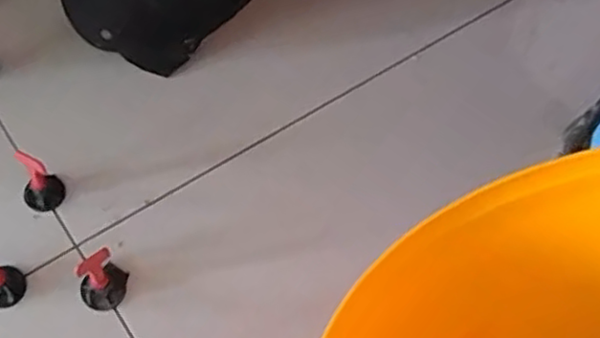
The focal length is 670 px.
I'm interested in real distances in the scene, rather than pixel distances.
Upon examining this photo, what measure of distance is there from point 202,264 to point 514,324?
21.8 centimetres

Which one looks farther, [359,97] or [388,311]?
[359,97]

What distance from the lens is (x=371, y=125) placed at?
556mm

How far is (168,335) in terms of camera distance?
1.465ft

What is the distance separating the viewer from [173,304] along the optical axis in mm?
457

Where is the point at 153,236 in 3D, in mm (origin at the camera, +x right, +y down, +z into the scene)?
(-107, 49, 478)

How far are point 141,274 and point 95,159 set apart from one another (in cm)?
10.5

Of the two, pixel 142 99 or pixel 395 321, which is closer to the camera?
pixel 395 321

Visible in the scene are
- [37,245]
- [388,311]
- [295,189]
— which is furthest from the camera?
[295,189]

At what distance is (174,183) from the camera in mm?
502

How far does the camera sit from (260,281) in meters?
0.47

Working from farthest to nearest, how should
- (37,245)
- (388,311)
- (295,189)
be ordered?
(295,189)
(37,245)
(388,311)

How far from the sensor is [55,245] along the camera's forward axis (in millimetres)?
465

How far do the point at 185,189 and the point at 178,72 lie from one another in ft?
0.36

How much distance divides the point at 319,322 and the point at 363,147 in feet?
0.50

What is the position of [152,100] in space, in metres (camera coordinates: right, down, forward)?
(-0.121, -0.057, 0.539)

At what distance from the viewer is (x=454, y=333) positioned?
0.32 metres

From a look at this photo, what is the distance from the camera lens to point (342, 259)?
49.0 centimetres

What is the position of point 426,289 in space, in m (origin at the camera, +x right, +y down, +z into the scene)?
(0.052, 0.051, 0.299)

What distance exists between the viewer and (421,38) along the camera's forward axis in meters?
0.59

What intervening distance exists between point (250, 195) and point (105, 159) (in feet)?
0.38

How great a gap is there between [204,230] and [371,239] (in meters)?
0.12

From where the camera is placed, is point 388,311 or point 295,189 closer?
point 388,311
